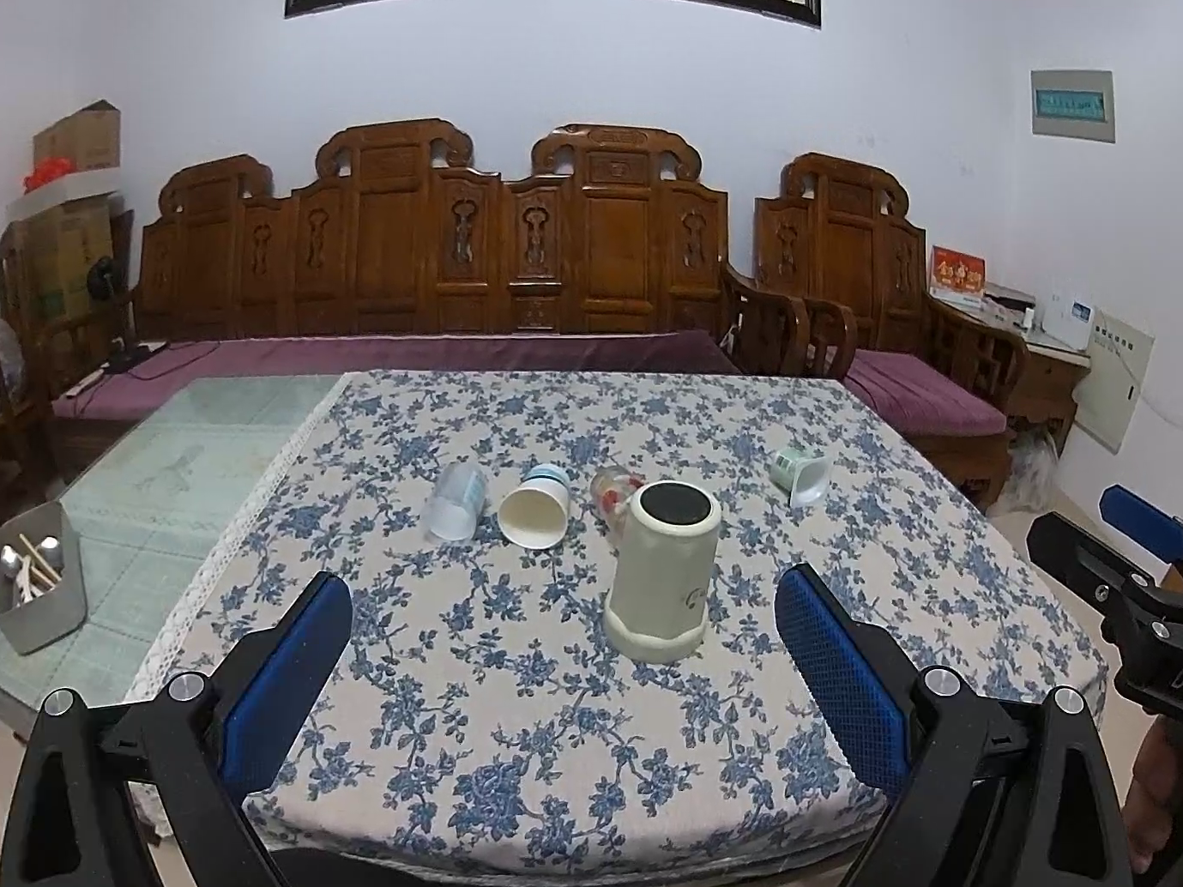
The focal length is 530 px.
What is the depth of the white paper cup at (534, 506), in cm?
53.0
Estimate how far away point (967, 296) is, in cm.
152.6
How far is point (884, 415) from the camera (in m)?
1.091
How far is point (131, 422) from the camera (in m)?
1.006
